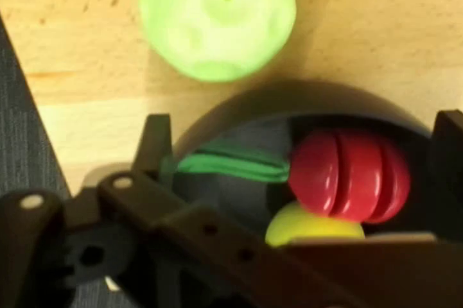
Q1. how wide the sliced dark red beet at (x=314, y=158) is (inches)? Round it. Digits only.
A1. 1

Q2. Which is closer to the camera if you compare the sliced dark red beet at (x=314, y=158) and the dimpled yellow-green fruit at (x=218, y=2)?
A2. dimpled yellow-green fruit

